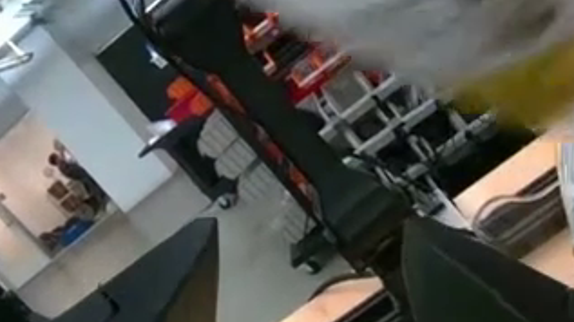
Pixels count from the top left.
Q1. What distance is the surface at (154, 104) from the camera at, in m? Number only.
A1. 4.598

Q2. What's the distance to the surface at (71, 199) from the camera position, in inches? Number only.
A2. 190.3

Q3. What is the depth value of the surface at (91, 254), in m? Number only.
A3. 4.849

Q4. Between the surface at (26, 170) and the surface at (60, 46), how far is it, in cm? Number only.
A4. 107.7

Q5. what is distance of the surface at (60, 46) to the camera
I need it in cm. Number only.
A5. 467.0

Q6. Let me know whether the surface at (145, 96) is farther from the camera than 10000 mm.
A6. No.

